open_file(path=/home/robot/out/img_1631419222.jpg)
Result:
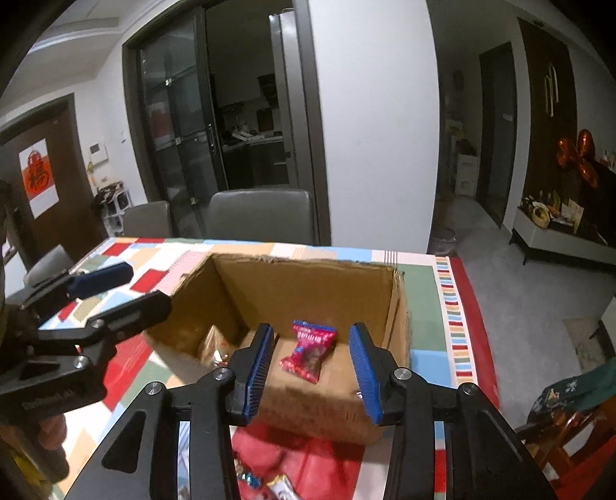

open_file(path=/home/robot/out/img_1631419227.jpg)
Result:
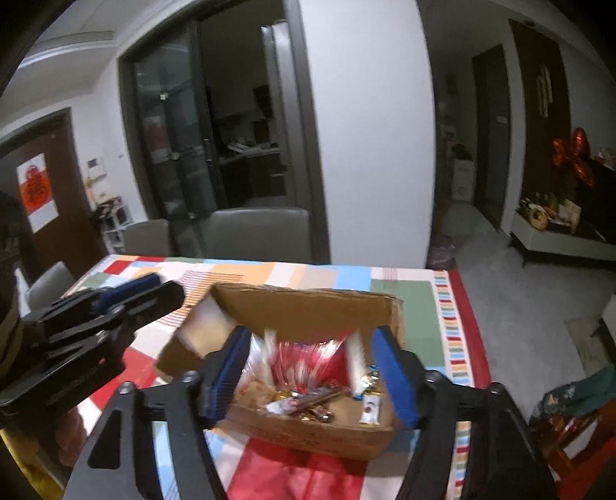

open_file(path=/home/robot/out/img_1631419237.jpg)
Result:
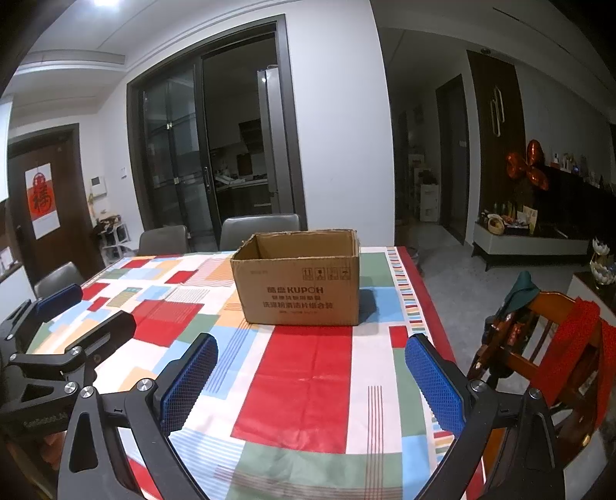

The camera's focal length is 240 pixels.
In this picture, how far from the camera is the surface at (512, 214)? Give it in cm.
182.3cm

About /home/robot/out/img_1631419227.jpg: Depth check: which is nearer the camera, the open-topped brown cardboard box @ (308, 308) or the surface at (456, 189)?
the open-topped brown cardboard box @ (308, 308)

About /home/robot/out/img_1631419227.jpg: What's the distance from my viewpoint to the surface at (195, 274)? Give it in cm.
62.1cm

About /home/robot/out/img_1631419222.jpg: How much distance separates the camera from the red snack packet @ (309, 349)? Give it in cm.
29.6cm

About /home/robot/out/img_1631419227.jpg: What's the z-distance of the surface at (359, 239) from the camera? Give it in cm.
139.1cm

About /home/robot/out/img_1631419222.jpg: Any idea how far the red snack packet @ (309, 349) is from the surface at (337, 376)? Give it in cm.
5.5cm

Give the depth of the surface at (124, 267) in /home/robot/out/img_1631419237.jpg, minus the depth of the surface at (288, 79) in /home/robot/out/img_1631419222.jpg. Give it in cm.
-20.8cm

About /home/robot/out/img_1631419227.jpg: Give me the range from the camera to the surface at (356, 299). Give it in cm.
25.4cm

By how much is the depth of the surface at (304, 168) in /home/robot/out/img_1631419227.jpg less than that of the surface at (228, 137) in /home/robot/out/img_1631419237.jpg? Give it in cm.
206.4cm

